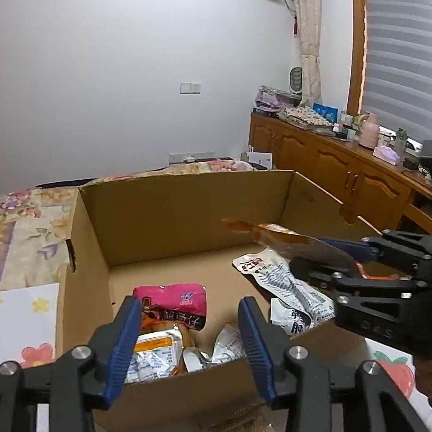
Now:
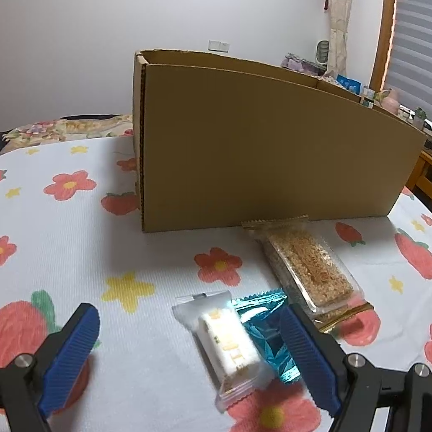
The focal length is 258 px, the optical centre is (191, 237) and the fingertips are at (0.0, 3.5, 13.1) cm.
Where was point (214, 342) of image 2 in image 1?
out of view
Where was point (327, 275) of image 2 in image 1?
out of view
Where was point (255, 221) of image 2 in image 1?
[210, 422]
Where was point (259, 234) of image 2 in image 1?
[215, 429]
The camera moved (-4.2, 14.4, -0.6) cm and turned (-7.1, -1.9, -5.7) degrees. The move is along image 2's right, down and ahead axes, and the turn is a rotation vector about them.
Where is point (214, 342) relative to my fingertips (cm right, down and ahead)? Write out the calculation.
In image 1: out of view, so can't triangulate
Depth by eye ~ 12.2 cm
Right of the camera ~ 1.2 cm
Down from the camera ~ 5.3 cm
From the fingertips = (right, down, depth) - fingertips = (1.2, 5.3, 12.2) - (0.0, 3.5, 13.1) = (1.2, 1.8, -0.9) cm
Between the fingers? maybe
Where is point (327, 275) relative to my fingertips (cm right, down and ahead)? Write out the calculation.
In image 1: out of view, so can't triangulate
Depth by eye ~ 15.6 cm
Right of the camera ~ 9.2 cm
Down from the camera ~ 2.6 cm
From the fingertips = (right, down, depth) - fingertips = (9.2, 2.6, 15.6) - (0.0, 3.5, 13.1) = (9.2, -0.9, 2.5) cm
Between the fingers? no
